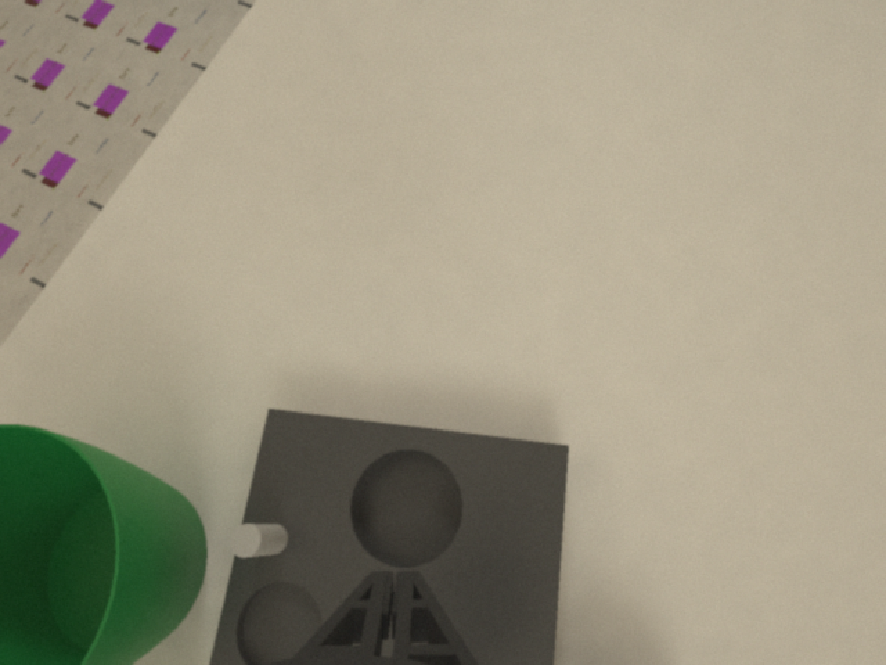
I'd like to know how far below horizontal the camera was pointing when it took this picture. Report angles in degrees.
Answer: approximately 71 degrees
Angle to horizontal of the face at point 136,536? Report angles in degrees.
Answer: approximately 86 degrees
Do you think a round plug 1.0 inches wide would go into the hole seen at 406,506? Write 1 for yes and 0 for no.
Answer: 1
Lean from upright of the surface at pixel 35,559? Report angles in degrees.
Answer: approximately 12 degrees
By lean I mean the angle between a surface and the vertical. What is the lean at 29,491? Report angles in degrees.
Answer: approximately 10 degrees
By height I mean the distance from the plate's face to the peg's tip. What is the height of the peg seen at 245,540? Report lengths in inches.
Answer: approximately 1.2 inches
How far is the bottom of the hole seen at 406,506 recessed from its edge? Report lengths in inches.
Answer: approximately 0.8 inches
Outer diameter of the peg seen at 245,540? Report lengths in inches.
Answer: approximately 0.5 inches
